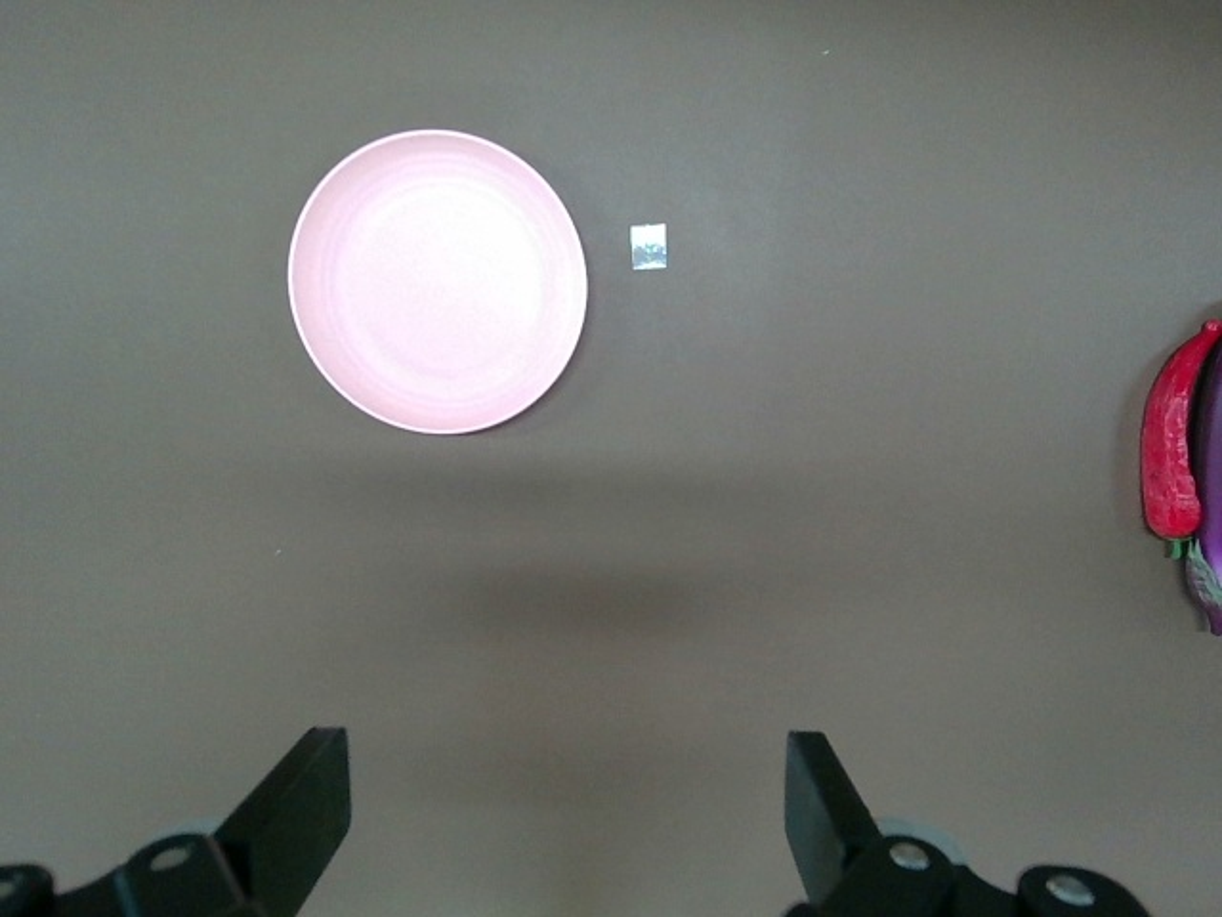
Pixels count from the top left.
Q: check: width of the pink plate < 10 cm? Answer yes or no.
A: no
Q: Based on this photo, what's the distance between the pink plate at (440, 266) and the small white tag at (646, 237)? Measure in cm. Digits only.
A: 14.4
Q: From this vantage point, how far off is the pink plate? Measure in cm. Digits only.
A: 50.7
Q: How far does the camera sit from the small white tag? Measure in cm. Digits only.
A: 51.4
Q: Depth estimate for the red chili, please. Measure in cm. Digits only.
A: 53.4
